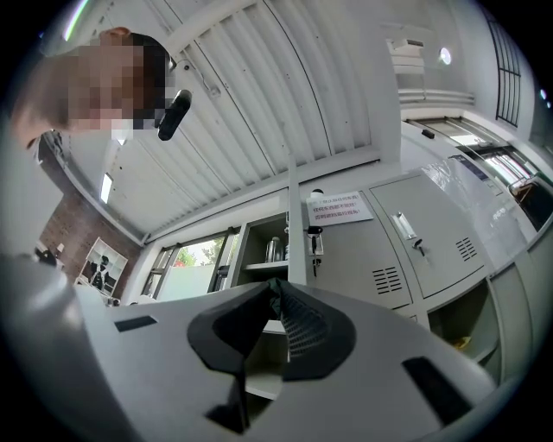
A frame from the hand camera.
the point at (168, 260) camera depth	2.31 meters
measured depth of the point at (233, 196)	1.77 meters
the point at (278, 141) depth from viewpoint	1.31 meters
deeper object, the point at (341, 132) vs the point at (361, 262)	the point at (341, 132)
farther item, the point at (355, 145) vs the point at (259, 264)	the point at (355, 145)
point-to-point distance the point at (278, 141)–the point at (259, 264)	1.31 meters
